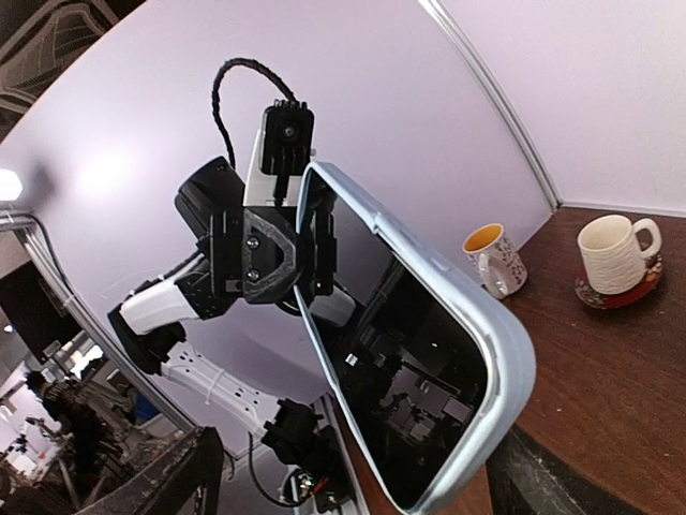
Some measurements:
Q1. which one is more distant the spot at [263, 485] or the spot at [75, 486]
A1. The spot at [75, 486]

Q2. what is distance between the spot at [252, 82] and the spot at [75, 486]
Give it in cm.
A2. About 366.0 centimetres

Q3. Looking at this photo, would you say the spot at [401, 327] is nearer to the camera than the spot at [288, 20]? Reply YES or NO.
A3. YES

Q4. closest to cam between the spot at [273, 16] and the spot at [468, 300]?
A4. The spot at [468, 300]

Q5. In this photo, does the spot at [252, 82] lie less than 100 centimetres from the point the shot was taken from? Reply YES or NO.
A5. YES

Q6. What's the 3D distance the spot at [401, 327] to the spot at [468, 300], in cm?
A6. About 3.7 centimetres

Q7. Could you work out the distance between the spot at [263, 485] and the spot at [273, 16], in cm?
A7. About 94.6 centimetres

